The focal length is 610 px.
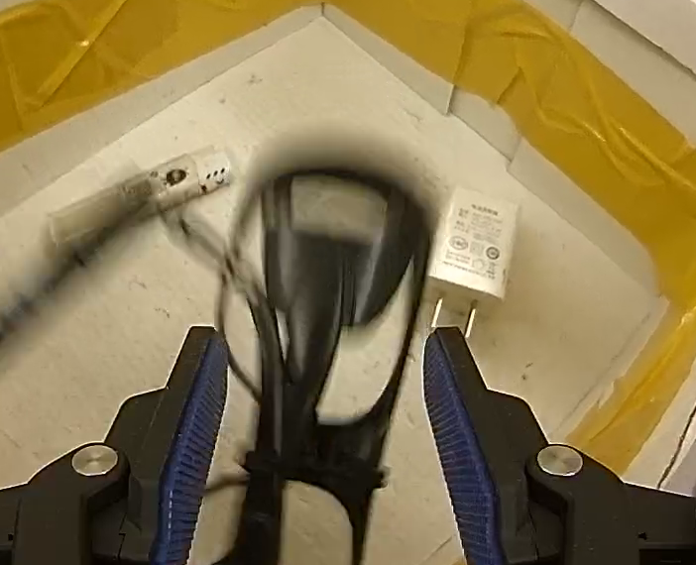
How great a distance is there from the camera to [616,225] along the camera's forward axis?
223 millimetres

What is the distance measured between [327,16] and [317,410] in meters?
0.18

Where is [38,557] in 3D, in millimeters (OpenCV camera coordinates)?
(-35, 33, 59)

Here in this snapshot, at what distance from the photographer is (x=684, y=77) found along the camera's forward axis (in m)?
0.15

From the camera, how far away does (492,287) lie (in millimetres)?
204

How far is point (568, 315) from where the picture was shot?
223 millimetres

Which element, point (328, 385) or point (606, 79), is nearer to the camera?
point (606, 79)

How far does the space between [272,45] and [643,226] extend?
185mm

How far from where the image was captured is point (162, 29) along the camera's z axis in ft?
0.72

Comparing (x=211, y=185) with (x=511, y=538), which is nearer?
(x=511, y=538)

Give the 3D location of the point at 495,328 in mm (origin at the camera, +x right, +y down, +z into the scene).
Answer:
(54, 18, 221)

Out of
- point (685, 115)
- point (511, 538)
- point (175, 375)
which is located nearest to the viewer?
point (511, 538)

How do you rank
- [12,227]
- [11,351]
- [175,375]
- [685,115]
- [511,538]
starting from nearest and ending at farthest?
[511,538]
[175,375]
[685,115]
[11,351]
[12,227]

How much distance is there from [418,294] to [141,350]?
0.10 meters

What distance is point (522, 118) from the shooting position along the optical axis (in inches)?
8.80

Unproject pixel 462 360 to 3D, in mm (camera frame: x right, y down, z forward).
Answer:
(20, 14, 106)

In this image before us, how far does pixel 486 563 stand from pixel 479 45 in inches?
7.55

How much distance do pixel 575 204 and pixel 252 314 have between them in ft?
0.43

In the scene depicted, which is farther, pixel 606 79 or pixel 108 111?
pixel 108 111

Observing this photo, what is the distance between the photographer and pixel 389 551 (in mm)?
187

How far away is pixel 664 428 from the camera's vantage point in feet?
0.36

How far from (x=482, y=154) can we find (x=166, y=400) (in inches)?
7.68

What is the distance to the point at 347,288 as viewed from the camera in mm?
224
